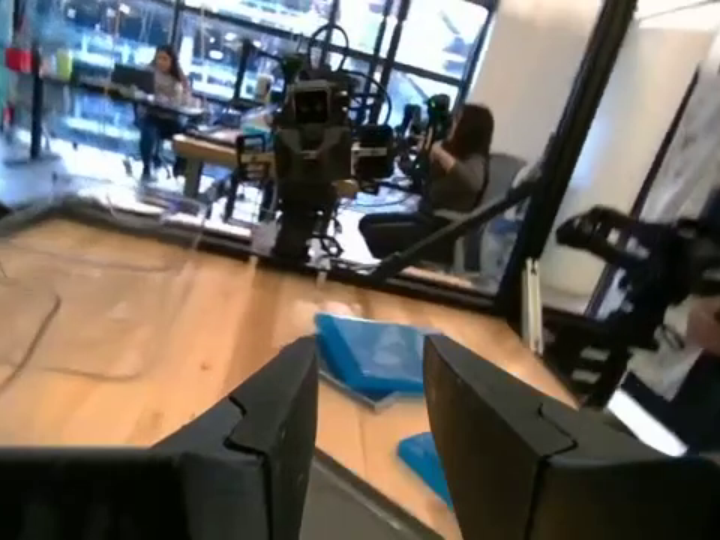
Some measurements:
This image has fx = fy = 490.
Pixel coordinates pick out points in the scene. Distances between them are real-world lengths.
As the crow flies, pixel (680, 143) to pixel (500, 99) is 138 cm.
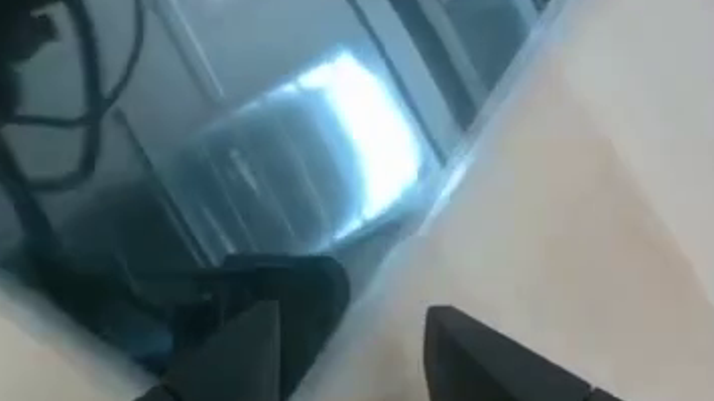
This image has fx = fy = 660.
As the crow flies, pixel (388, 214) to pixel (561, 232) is 3 cm.
